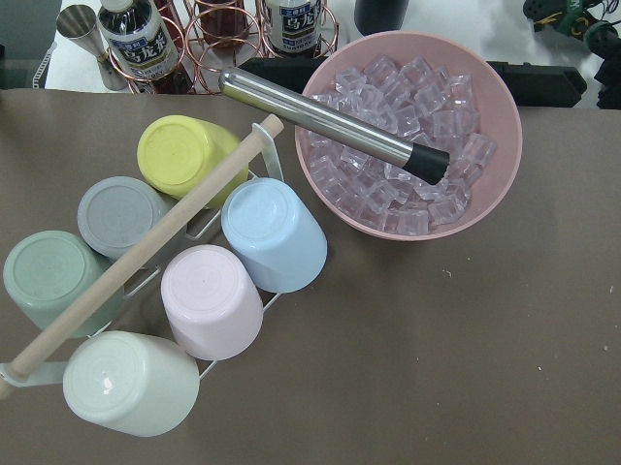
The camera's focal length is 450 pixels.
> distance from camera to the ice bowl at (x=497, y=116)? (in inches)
17 inches.
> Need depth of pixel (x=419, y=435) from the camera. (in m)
0.43 meters.
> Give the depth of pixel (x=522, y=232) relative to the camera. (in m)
0.47 meters.
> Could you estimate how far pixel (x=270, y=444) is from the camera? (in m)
0.43 meters.
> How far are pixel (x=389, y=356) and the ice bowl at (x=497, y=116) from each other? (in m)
0.25 meters.
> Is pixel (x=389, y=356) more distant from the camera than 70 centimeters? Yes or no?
No.
